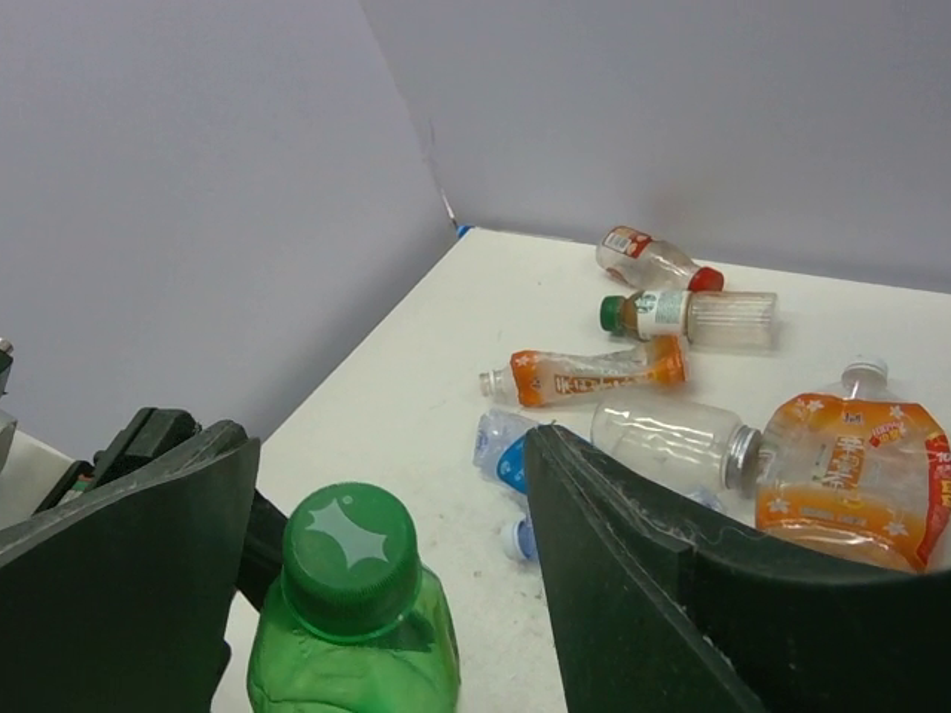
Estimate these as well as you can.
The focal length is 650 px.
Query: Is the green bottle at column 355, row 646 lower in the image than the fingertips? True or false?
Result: True
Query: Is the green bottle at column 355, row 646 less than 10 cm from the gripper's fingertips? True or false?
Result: True
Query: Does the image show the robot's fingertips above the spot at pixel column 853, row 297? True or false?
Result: False
